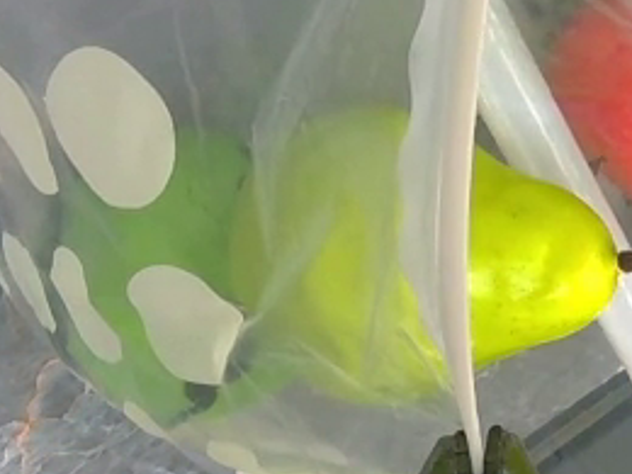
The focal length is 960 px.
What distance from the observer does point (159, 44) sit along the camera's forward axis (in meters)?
0.179

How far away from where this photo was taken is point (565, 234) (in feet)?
0.665

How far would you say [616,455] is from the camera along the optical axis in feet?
1.261

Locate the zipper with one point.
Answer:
[463, 115]

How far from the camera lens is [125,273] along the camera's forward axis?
21.2 cm

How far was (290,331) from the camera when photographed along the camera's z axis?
0.197 m

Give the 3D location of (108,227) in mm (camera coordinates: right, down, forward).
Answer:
(-42, -1, 209)

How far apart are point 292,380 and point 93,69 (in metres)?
0.071

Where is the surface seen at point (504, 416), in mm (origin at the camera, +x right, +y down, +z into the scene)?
(75, 72, 371)

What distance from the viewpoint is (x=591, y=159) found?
231mm

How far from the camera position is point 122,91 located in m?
0.187

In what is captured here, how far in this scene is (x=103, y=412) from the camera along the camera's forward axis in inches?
13.47
